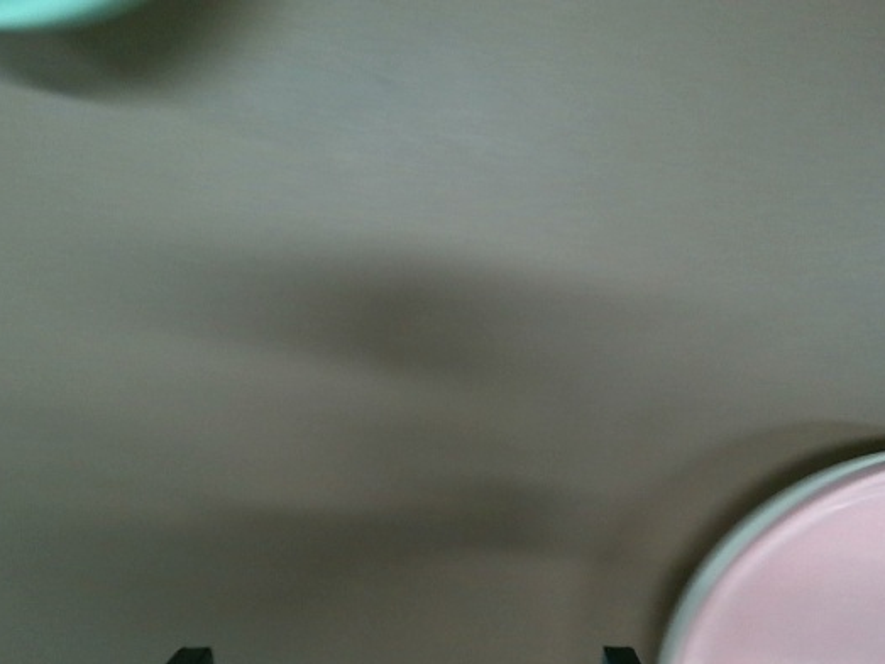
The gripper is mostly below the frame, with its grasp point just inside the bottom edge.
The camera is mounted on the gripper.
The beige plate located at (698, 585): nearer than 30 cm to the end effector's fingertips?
yes

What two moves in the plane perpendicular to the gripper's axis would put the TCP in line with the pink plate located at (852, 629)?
right 0.18 m, down 0.04 m

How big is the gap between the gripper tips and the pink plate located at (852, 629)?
0.21 m

